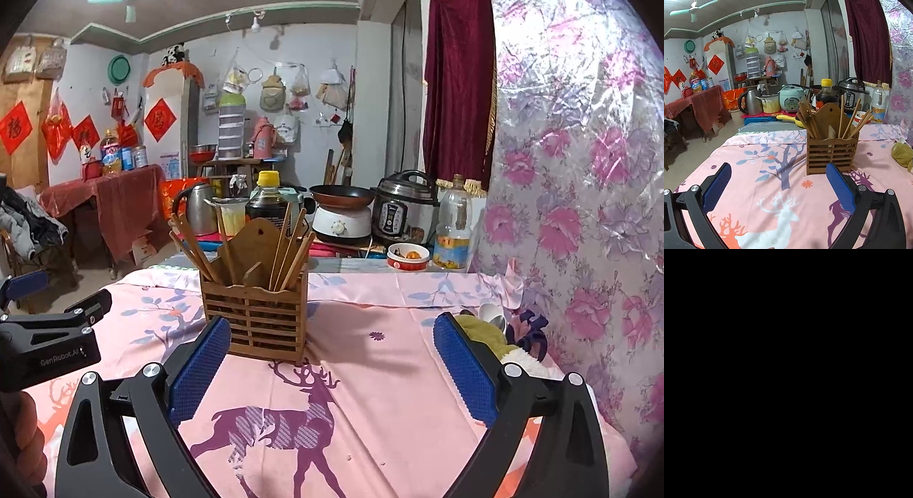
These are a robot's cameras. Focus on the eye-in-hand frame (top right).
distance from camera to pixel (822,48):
1.8 m.
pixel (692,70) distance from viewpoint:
1.8 m.
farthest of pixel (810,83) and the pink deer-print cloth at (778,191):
Pixel (810,83).
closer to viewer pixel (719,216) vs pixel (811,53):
Pixel (719,216).
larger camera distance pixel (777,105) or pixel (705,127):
Pixel (705,127).
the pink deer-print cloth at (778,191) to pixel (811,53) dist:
2.3 m.
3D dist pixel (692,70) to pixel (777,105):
2.5 m.
